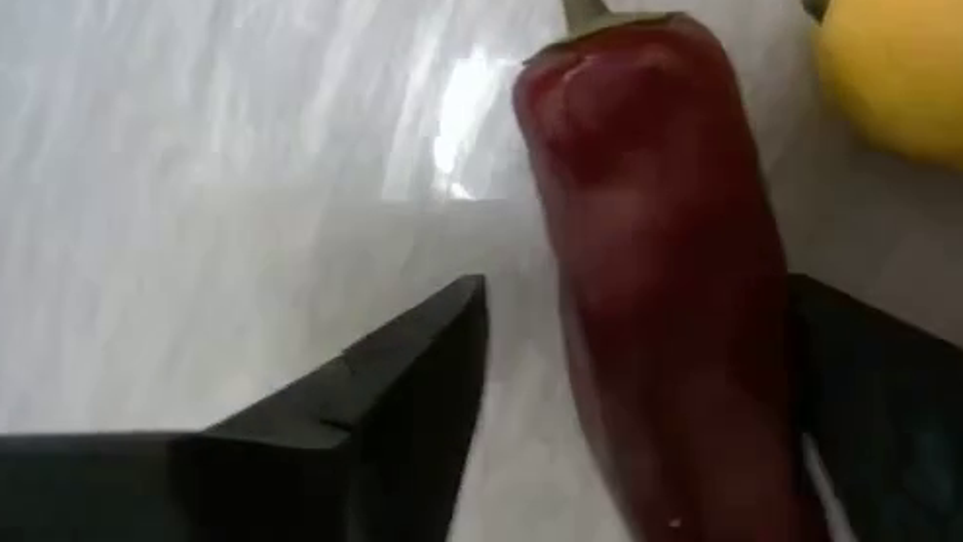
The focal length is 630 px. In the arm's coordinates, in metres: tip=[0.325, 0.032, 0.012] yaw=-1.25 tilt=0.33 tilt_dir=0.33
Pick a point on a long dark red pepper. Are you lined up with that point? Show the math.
Long dark red pepper: pixel (667, 289)
Where the gripper would land: (633, 306)
Gap right in the picture ≈ 0.003 m
Gap up in the picture ≈ 0.006 m
Picture right, in the arm's axes = (cos(yaw), sin(yaw)) = (cos(-1.25), sin(-1.25)) = (0.315, -0.949)
Picture up, in the arm's axes = (-sin(yaw), cos(yaw)) = (0.949, 0.315)
Move = gap right × picture right + gap up × picture up = 0.003 × (0.315, -0.949) + 0.006 × (0.949, 0.315) = (0.007, -0.001) m
Goal = tip + move = (0.325, 0.032) + (0.007, -0.001) = (0.332, 0.031) m
Length of the move = √(0.007² + (-0.001)²) = 0.007 m
Lined up (within 0.02 m)? 0.007 < 0.02, so yes
